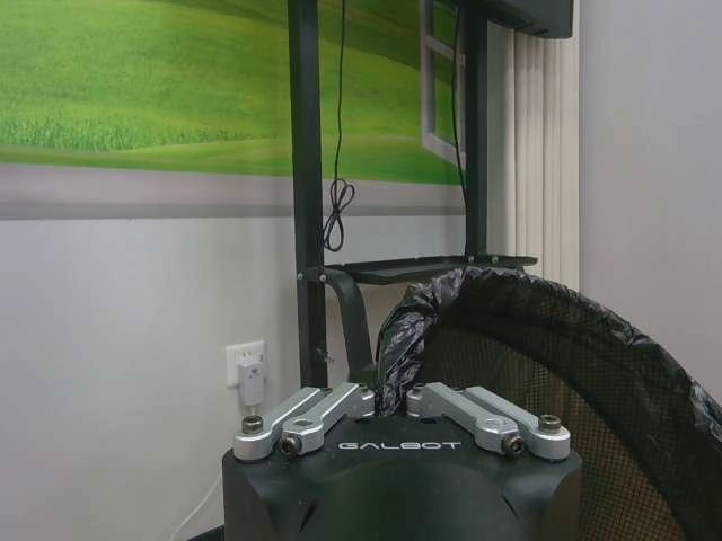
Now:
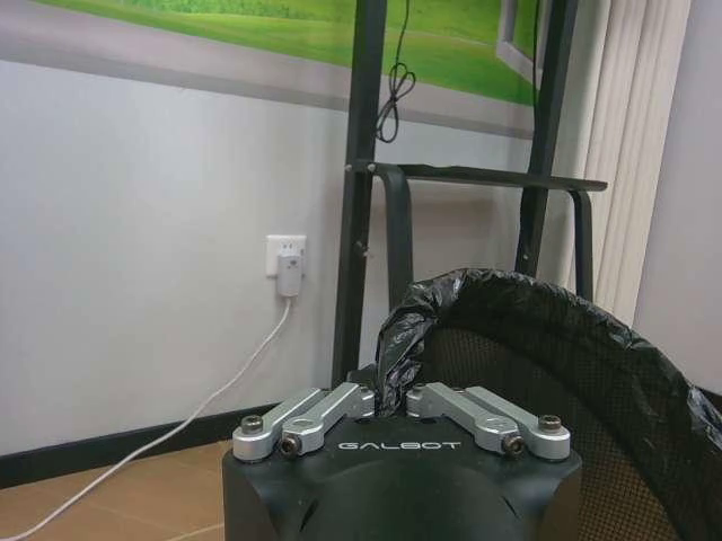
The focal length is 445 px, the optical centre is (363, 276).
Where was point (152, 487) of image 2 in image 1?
out of view
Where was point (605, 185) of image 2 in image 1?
[535, 260]
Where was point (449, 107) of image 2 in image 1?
[386, 198]
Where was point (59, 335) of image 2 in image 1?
[5, 494]
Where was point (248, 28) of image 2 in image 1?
[189, 155]
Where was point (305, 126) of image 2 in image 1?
[252, 237]
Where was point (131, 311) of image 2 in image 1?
[88, 451]
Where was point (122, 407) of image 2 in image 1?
out of view
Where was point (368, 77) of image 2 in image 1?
[310, 192]
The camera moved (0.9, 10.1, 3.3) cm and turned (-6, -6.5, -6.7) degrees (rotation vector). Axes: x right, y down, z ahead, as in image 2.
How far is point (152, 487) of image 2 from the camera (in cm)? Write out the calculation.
In image 1: out of view, so can't triangulate
Depth ≈ 77.4 cm
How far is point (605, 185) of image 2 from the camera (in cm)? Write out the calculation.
In image 1: (535, 260)
Lens distortion: small
Corrected for the turn = (535, 260) rotated by (6, 6.5, 6.7) degrees = (601, 236)
Disparity in y = 236 - 185 = 51 px
Pixels from centre = 236 - 276 = -40 px
Depth = (focal length · move down - pixels from centre · move ahead) / disparity = (445 · 10.1 - (-40) · 3.3) / 51 = (4494.5 - (-132)) / 51 = 4626.5 / 51 = 90.7 cm
